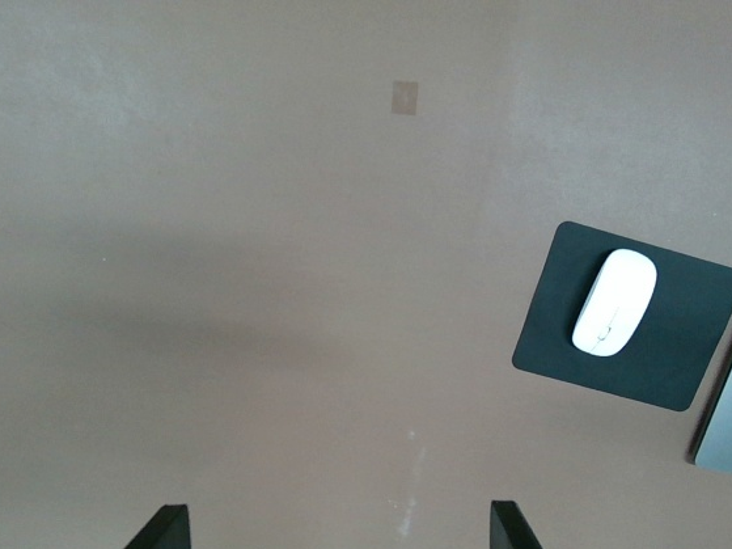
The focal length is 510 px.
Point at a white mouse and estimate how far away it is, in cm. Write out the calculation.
Position in the image: (616, 304)
Edges: (592, 352), (640, 255)
Size in the image = √((640 − 592)² + (352 − 255)²) = 108 px
Actual size ≈ 10.8 cm
Depth = focal length × actual size / size in the image = 510 × 10.8 / 108 = 51.0 cm
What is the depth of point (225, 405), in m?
0.563
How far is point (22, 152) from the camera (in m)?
0.499
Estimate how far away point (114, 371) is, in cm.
55.4
